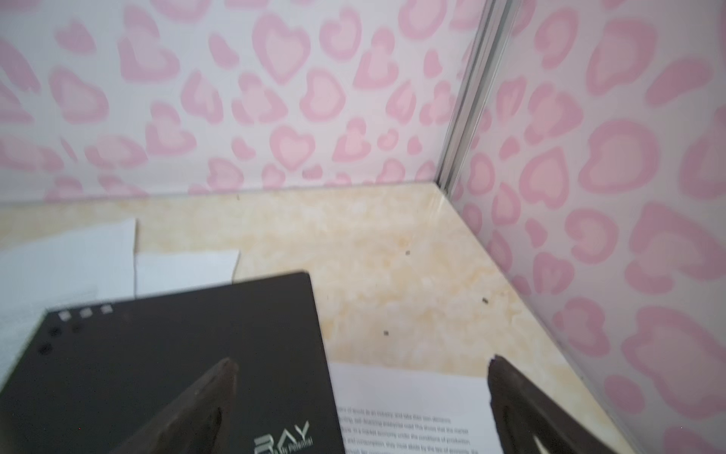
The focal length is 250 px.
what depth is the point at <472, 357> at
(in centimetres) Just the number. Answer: 25.4
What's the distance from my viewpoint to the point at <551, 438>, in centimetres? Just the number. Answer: 6.4
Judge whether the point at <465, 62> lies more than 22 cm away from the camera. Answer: Yep.
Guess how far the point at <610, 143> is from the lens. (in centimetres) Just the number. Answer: 26.3
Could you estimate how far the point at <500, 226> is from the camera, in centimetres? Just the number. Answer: 40.6
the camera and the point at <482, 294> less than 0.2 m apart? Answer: Nope.
